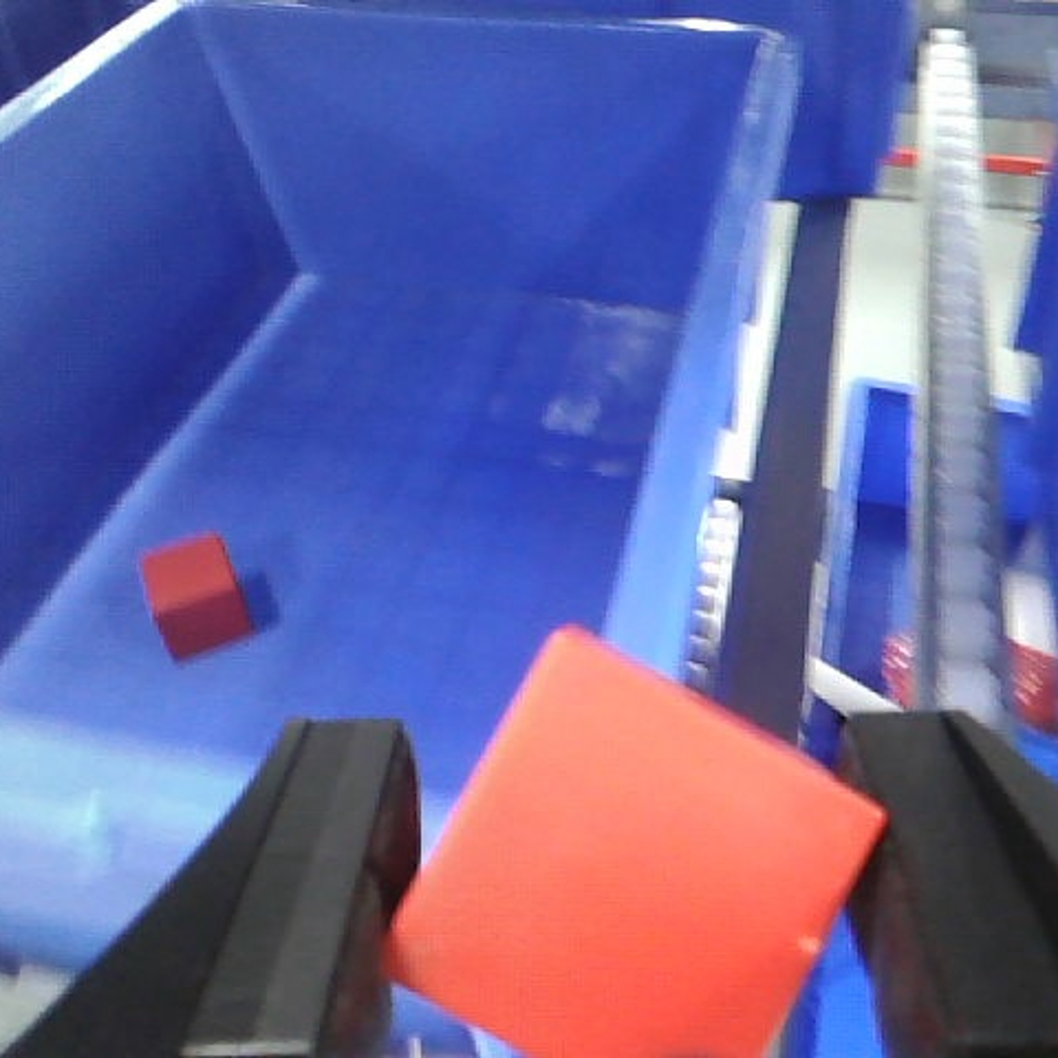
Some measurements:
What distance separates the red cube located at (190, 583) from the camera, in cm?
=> 46.8 cm
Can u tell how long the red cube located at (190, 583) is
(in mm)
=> 49 mm
